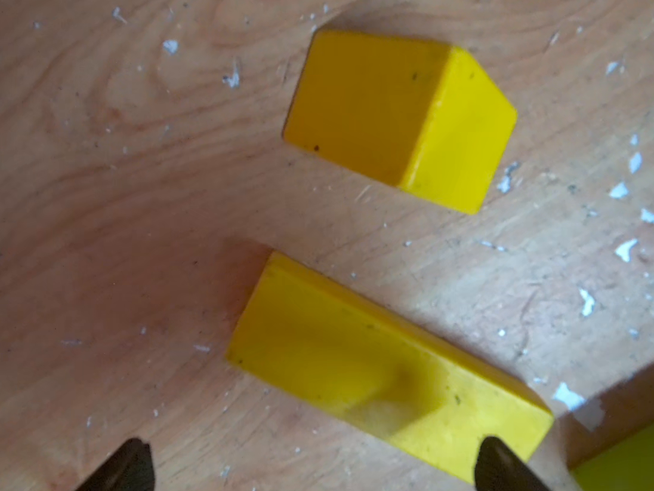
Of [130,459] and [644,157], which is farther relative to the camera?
[644,157]

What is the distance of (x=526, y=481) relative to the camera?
0.261 feet

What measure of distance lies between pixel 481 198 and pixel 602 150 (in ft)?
0.118

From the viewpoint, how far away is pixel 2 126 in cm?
10.5

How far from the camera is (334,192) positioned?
0.114m

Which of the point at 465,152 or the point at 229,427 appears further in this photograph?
the point at 229,427

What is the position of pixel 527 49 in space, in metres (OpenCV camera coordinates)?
(0.053, -0.049, 0.108)

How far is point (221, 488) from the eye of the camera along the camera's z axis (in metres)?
0.133

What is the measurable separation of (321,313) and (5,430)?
109 mm

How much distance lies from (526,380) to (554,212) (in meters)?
0.050

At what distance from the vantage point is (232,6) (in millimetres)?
102

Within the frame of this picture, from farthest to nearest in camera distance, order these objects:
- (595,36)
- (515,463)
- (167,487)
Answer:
(167,487)
(595,36)
(515,463)

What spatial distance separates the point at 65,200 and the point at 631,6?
6.34 inches

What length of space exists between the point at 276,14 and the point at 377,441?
122 mm

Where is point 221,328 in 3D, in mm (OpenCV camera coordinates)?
(-32, 23, 121)

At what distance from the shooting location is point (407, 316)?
123mm

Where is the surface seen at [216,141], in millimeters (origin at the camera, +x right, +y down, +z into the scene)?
(-31, -27, 109)

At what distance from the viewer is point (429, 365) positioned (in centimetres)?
11.1

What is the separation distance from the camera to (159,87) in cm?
10.5

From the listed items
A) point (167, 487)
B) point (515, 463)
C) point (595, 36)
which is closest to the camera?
point (515, 463)

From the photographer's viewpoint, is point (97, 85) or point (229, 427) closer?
point (97, 85)

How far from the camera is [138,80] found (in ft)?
0.342
